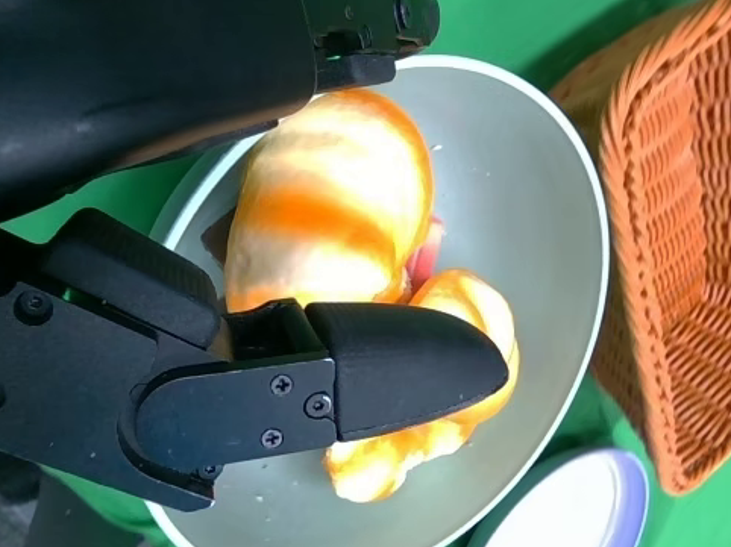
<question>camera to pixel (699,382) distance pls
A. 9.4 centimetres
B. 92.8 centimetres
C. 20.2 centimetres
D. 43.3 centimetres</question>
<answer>D. 43.3 centimetres</answer>
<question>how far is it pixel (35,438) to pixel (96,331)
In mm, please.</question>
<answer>20 millimetres</answer>
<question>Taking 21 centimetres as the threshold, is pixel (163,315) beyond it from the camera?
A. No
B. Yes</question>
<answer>A. No</answer>
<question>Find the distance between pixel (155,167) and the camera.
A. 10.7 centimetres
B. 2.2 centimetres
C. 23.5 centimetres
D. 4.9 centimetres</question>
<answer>C. 23.5 centimetres</answer>
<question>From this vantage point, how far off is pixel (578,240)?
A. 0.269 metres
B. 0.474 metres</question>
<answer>A. 0.269 metres</answer>
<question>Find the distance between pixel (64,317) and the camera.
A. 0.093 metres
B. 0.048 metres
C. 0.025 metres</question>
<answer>A. 0.093 metres</answer>
